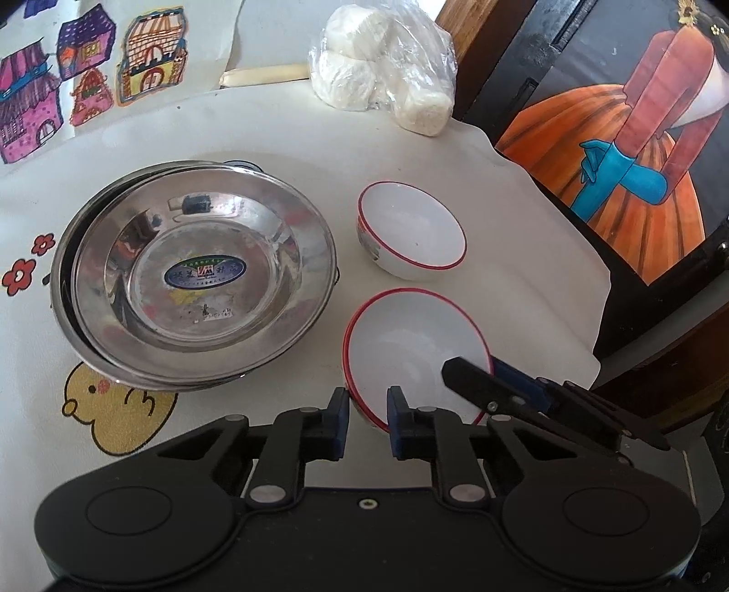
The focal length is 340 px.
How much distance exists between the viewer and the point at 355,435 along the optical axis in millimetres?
183

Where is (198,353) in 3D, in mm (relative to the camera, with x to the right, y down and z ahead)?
(-83, 19, 152)

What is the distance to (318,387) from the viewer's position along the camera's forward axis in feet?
0.624

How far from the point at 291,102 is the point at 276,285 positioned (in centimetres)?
28.6

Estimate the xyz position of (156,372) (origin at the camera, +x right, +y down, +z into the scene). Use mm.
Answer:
(-95, 26, 131)

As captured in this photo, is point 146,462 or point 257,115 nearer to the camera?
point 146,462

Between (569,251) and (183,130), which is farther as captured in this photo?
(569,251)

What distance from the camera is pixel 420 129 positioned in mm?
404

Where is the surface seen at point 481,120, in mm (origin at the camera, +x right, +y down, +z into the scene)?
(275, -469, 695)

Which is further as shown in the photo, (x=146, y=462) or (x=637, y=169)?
(x=637, y=169)

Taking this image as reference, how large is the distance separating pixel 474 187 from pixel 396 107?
14.6 centimetres

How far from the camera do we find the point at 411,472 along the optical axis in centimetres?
18.2

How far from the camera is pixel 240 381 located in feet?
0.574

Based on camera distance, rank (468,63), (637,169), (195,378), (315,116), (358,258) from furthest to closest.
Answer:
1. (637,169)
2. (468,63)
3. (315,116)
4. (358,258)
5. (195,378)

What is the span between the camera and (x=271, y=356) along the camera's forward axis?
0.152 metres

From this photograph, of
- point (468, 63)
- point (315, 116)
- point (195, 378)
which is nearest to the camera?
point (195, 378)

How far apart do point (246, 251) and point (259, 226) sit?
19 mm

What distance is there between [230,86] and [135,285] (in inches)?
11.58

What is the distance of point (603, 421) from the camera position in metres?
0.157

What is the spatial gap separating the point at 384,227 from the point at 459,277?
78 millimetres

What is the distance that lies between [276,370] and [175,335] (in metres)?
0.060

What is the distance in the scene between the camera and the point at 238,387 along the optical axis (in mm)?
172

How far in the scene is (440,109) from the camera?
0.365 metres
